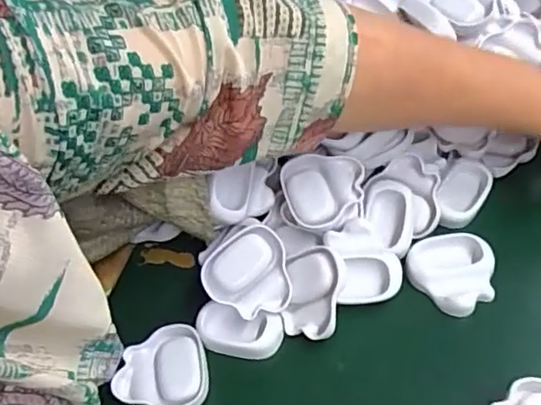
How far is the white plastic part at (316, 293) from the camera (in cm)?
41.5
